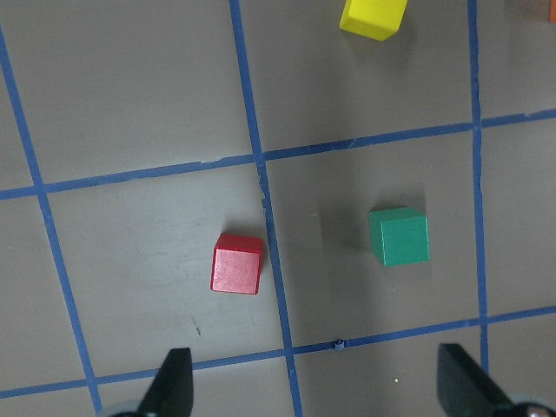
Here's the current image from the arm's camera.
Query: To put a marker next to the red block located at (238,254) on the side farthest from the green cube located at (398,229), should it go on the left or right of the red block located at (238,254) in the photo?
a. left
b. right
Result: a
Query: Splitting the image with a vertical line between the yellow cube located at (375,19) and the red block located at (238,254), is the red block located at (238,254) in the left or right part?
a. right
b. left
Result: b
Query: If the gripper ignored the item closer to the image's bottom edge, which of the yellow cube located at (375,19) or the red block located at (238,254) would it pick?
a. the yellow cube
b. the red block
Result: a
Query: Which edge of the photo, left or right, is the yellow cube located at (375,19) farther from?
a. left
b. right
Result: a
